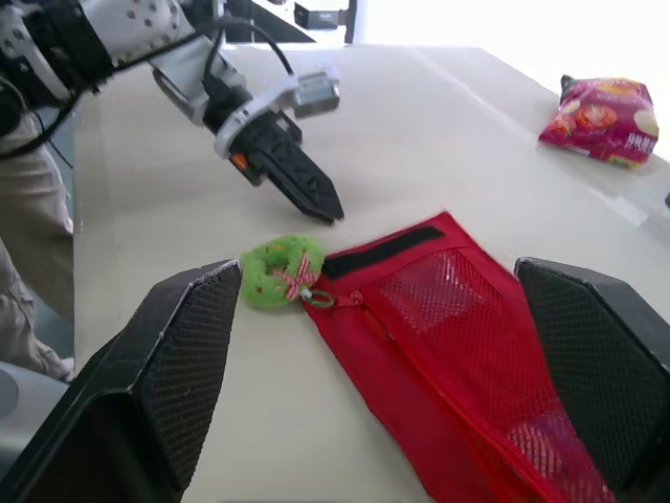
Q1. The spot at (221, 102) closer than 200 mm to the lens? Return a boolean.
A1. False

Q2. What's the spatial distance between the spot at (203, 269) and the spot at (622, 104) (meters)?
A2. Best guess: 0.655 m.

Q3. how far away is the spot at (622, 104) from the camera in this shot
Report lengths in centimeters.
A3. The camera is 54.8 cm from the spot at (622, 104).

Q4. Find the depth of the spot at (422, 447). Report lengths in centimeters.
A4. Its depth is about 24.1 cm.

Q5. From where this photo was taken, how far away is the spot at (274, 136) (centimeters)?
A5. About 34.8 cm.

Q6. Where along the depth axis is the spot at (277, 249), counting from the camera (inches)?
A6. 12.8 in, roughly.

